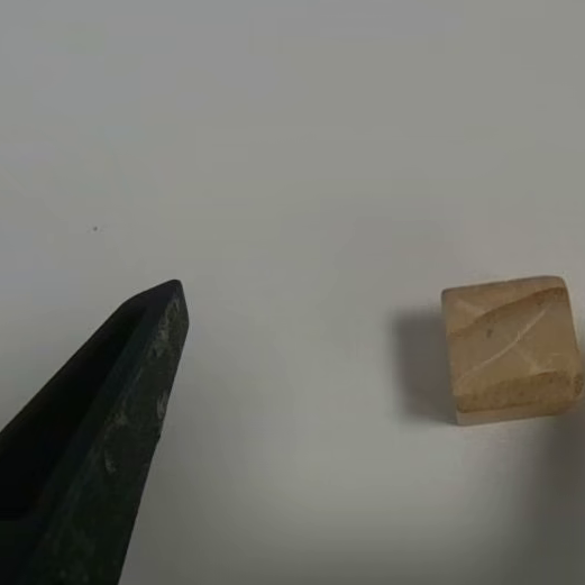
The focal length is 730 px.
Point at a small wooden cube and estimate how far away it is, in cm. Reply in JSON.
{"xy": [513, 352], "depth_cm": 13.9}
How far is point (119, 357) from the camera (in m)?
0.099
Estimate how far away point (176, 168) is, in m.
0.188
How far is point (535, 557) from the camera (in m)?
0.154
